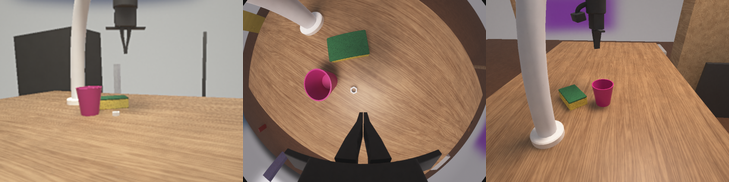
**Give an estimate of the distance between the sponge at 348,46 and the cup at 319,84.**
0.137 m

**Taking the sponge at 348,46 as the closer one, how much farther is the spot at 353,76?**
0.053 m

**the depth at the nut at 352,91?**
0.269 m

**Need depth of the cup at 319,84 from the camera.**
0.252 m

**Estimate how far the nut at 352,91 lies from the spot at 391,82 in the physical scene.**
0.119 m

